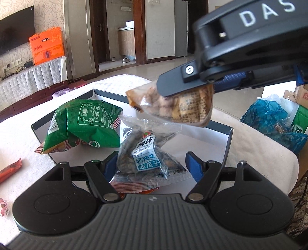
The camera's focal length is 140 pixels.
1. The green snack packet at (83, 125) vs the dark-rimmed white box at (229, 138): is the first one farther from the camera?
nope
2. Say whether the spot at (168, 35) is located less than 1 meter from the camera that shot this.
nope
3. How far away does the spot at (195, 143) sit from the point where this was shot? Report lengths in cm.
20.2
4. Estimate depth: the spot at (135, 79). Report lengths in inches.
17.6
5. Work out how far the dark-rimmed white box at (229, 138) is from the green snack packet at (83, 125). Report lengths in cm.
18.7
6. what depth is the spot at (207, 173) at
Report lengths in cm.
8.0
